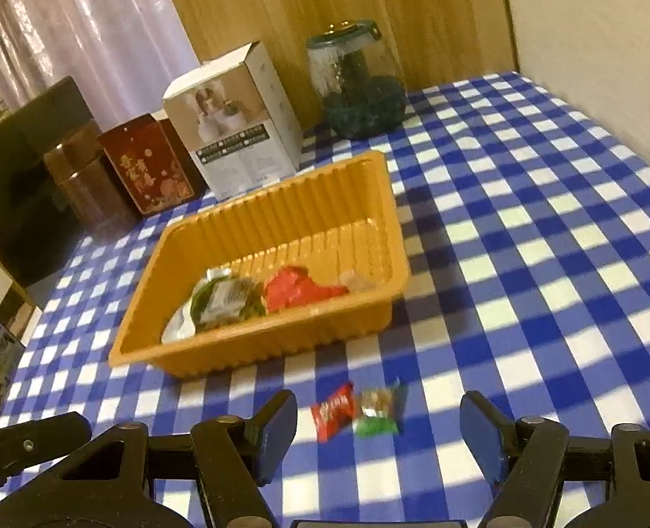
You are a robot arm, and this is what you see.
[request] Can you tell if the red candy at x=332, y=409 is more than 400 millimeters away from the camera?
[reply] Nope
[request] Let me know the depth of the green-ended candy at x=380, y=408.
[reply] The depth is 28.7 centimeters.
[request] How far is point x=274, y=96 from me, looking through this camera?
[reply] Estimated at 61.3 centimeters.
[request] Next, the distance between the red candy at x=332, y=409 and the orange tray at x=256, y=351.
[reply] They're about 9.5 centimeters apart.
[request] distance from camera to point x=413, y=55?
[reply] That's 66.3 centimeters.
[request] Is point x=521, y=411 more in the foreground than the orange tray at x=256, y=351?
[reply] Yep
